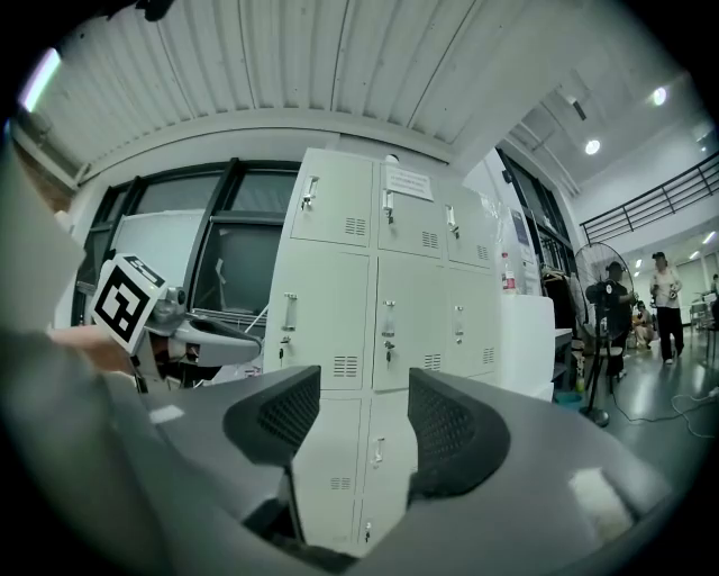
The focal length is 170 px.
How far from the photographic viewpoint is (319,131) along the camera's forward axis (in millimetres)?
1181

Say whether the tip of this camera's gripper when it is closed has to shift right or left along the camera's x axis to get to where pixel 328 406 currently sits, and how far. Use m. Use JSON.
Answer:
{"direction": "left", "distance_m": 0.094}

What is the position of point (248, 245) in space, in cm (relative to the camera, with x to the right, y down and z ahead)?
(-95.4, -32.0, 124.5)

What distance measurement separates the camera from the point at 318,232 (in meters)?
0.532

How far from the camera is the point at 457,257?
2.083ft

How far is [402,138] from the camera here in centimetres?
125.5

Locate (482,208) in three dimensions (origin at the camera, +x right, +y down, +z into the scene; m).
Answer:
(0.635, -0.402, 0.752)

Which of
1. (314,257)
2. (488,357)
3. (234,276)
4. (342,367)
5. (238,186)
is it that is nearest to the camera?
(342,367)

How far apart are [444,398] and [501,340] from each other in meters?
0.812

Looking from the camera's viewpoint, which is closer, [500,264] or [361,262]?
[361,262]

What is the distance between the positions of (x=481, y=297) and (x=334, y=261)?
1.983ft

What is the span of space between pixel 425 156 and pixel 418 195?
3.997 ft

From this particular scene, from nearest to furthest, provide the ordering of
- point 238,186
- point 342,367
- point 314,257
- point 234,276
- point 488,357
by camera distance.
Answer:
1. point 342,367
2. point 314,257
3. point 488,357
4. point 234,276
5. point 238,186

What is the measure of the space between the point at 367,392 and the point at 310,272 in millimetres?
400

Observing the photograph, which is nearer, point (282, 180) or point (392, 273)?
point (392, 273)

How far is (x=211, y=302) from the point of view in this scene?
1.194 meters

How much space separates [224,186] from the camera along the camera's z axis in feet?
3.816

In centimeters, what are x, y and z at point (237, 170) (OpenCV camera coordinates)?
(-127.1, -115.2, 129.5)

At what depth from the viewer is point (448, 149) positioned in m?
1.353

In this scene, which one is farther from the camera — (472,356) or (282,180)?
(282,180)

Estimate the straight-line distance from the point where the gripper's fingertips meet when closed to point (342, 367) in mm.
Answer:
405

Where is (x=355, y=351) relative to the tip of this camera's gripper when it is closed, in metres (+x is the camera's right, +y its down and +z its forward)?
(-0.015, 0.145, 0.373)

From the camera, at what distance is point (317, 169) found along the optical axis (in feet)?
1.916

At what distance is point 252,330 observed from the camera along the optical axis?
1.008 meters

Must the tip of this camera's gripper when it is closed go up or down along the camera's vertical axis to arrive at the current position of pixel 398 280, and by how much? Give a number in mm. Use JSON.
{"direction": "up", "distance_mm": 65}

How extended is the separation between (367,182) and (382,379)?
0.709m

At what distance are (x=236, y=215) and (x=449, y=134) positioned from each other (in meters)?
2.137
